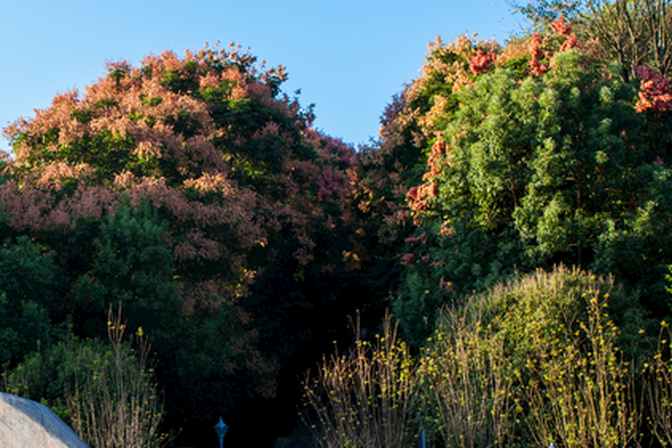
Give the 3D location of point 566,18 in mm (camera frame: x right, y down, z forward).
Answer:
(5560, -5024, 27289)

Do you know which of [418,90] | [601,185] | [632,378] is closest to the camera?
[632,378]

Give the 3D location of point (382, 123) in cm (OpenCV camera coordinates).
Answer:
(128, -285, 3080)

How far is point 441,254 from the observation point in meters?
24.4

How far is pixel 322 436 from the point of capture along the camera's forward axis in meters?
25.6

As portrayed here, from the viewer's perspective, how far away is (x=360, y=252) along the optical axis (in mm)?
29995

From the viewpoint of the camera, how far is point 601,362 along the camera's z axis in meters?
17.3

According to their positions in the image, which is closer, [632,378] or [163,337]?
[632,378]

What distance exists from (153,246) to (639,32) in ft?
42.0

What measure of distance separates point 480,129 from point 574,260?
347cm

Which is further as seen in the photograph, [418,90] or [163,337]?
[418,90]

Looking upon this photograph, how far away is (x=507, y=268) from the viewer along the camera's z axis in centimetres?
2313

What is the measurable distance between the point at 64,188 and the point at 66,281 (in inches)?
105

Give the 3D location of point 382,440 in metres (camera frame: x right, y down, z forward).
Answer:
(0.81, 3.83, 18.78)

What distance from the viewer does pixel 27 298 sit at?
2188cm

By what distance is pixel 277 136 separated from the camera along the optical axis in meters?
28.5

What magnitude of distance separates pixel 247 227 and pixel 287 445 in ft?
25.0

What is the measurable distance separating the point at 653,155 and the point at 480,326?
676 centimetres

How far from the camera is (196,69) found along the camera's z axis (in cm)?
2871

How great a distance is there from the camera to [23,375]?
19602 millimetres

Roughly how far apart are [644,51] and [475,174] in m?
6.08

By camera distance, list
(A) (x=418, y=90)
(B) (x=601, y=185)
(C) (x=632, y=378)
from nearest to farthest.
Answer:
(C) (x=632, y=378) < (B) (x=601, y=185) < (A) (x=418, y=90)
